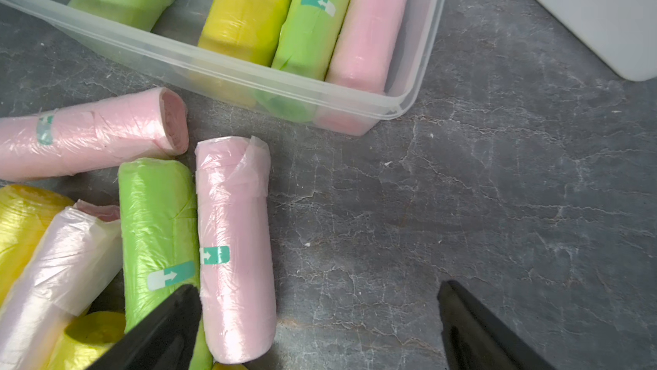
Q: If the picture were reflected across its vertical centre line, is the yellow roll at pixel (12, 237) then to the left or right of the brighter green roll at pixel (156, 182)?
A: right
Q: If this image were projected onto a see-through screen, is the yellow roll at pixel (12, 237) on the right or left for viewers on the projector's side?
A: left
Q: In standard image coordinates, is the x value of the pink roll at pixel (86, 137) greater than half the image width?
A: no
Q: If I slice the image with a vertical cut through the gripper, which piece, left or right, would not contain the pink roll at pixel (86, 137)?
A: right
